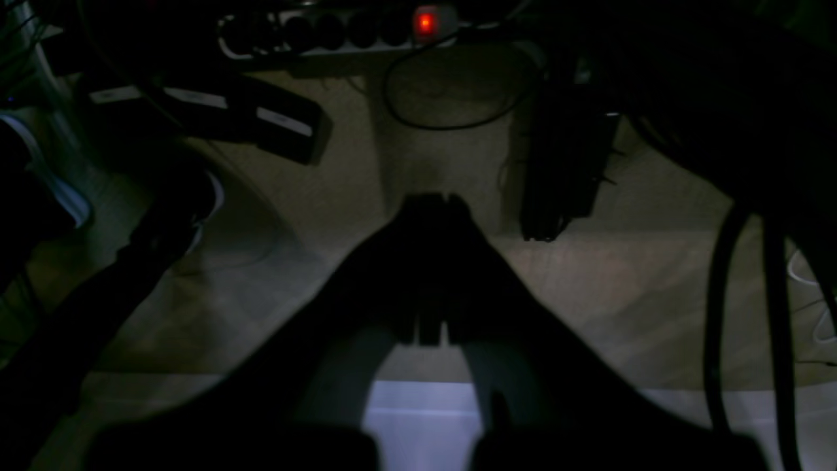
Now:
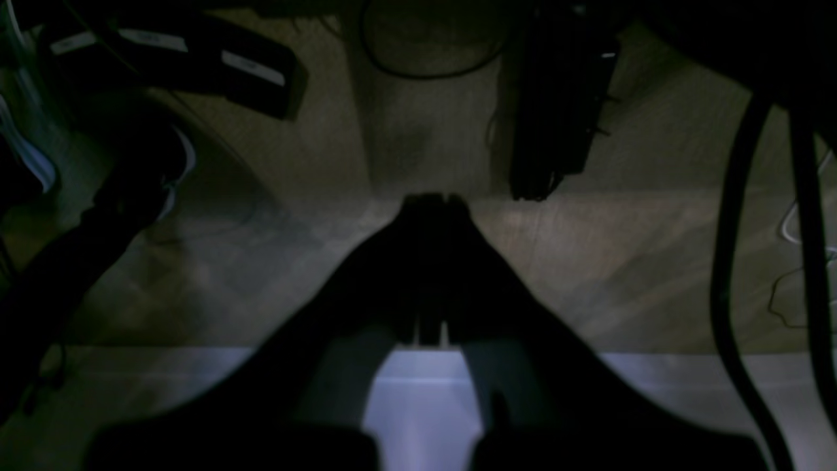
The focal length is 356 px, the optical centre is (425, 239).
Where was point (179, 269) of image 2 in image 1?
[200, 299]
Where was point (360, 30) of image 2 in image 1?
[382, 87]
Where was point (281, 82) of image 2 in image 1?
[308, 133]
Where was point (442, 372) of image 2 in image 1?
[452, 405]
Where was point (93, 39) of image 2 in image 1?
[137, 94]
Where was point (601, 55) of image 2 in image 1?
[606, 113]
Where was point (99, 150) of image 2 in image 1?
[134, 190]
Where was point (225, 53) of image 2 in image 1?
[260, 109]
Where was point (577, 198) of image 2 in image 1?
[585, 238]
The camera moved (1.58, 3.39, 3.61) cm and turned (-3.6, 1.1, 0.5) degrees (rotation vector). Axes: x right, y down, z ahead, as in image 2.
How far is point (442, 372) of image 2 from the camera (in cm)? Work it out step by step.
In image 1: (452, 405)
Lens distortion: small
Without the rotation = (452, 405) rotated by (3.6, -1.1, -0.5) degrees = (446, 378)
Disparity in y = 378 - 372 = 6 px, too small to triangulate
Depth by eye: about 127.6 cm
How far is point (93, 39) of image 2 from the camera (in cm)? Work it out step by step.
In image 1: (137, 94)
Lens distortion: too large to triangulate
Depth by eye: about 56.5 cm
